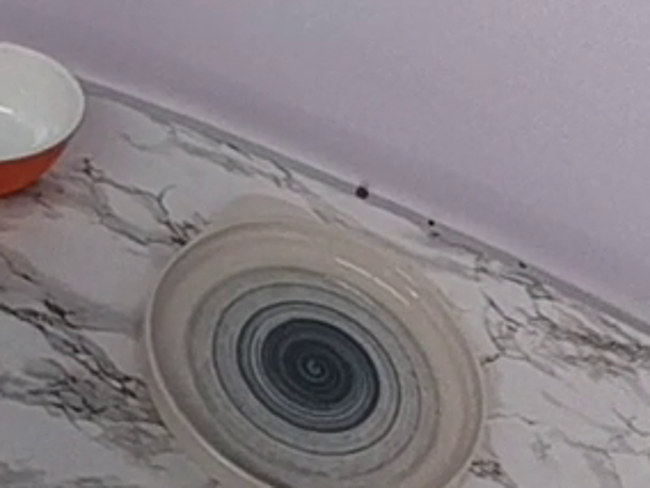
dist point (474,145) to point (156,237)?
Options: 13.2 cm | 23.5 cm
23.5 cm

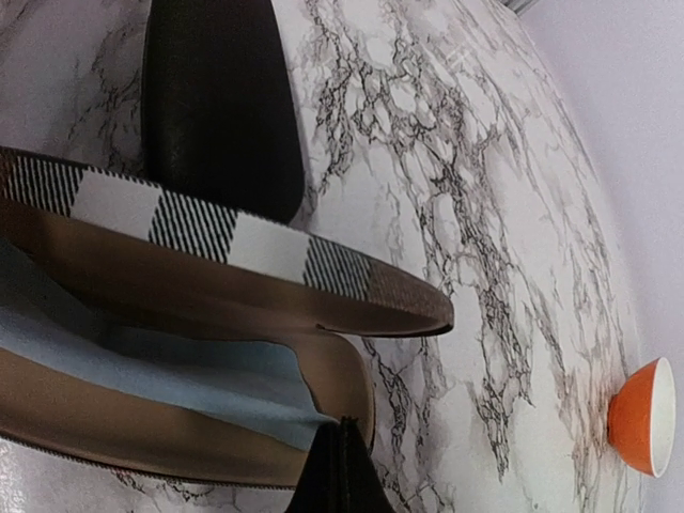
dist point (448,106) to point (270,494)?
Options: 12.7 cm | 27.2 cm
27.2 cm

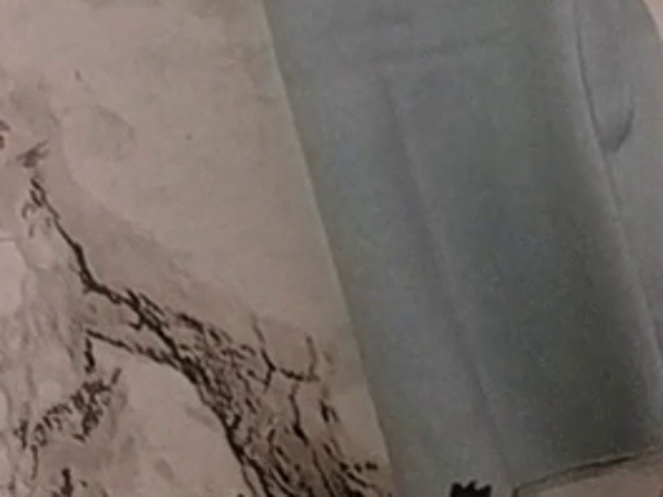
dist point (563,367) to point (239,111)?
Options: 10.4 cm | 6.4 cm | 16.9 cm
6.4 cm

